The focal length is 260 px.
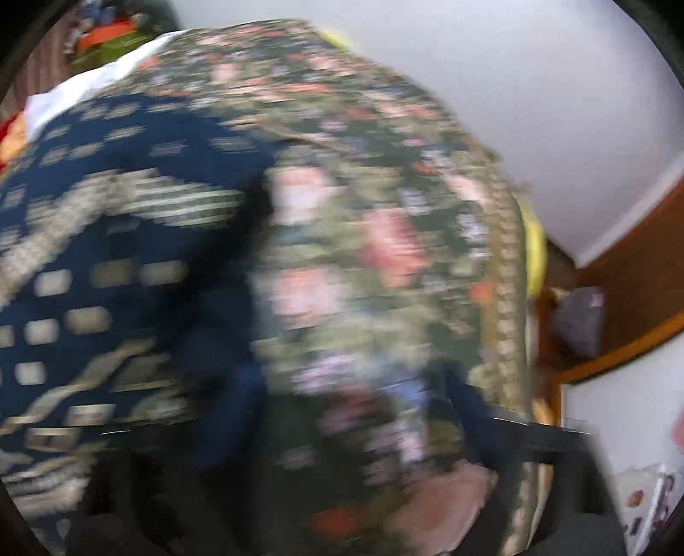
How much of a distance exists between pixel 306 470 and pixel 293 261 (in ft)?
0.371

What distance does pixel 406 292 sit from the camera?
0.161 meters

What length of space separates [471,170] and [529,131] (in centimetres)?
120.8

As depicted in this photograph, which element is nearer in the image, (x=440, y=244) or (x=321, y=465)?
(x=321, y=465)

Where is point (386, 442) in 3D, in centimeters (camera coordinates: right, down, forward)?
(2.2, 7.8, 11.6)

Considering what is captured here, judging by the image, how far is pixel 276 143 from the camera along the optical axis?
0.574ft

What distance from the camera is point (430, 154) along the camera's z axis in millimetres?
262

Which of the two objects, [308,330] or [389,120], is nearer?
[308,330]

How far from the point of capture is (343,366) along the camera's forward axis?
0.427ft

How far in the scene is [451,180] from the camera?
24.9cm

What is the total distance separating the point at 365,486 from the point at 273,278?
121 mm

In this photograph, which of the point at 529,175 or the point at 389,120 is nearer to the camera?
the point at 389,120

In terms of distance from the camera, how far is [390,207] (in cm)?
19.2

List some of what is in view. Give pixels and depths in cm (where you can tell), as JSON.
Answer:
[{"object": "yellow strip", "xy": [534, 252], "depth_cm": 25.8}, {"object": "garment", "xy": [107, 256]}, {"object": "tablecloth", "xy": [384, 256], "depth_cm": 16.9}]

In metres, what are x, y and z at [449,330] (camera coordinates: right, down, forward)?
(0.068, 0.026, 0.156)

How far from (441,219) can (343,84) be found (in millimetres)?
322

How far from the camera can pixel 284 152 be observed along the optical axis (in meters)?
0.175

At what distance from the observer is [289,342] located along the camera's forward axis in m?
0.129
